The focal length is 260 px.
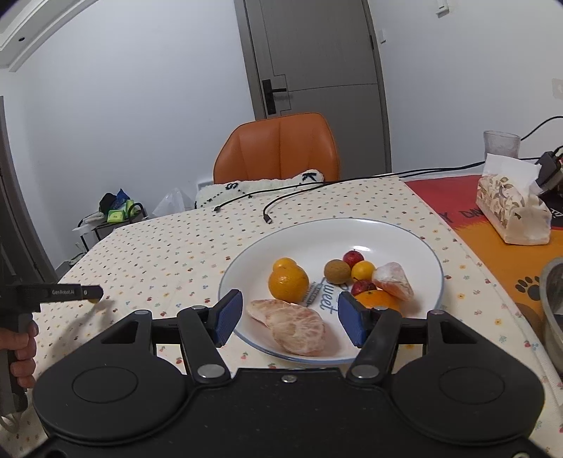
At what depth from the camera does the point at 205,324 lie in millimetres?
89

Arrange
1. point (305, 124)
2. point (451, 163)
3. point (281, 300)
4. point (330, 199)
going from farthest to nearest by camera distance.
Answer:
point (451, 163) > point (305, 124) > point (330, 199) > point (281, 300)

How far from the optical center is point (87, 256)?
0.462m

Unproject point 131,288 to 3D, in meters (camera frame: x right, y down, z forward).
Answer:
(-0.230, 0.082, 0.327)

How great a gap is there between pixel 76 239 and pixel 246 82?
1842 mm

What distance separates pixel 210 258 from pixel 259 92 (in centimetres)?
148.4

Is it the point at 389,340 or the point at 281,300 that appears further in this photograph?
the point at 281,300

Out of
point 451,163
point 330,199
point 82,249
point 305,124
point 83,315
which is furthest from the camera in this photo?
point 82,249

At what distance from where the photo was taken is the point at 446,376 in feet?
0.158

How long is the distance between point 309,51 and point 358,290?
1.697 metres

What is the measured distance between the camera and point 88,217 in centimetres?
167.3

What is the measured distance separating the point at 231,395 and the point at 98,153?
227.9cm

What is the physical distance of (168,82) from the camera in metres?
1.452

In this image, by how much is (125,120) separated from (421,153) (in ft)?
6.507

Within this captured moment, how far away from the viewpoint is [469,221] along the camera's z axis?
1.116ft

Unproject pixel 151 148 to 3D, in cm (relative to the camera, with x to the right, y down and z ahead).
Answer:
(-100.0, -60.5, 165.0)

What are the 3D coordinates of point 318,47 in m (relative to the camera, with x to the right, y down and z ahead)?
(0.190, -1.199, 1.388)

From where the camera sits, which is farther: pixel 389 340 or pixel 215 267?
pixel 215 267

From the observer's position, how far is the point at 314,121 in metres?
0.840

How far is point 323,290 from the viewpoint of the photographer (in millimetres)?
262

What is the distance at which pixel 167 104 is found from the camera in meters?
1.522

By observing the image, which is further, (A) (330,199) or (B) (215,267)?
(A) (330,199)

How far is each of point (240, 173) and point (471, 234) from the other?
31.88 inches
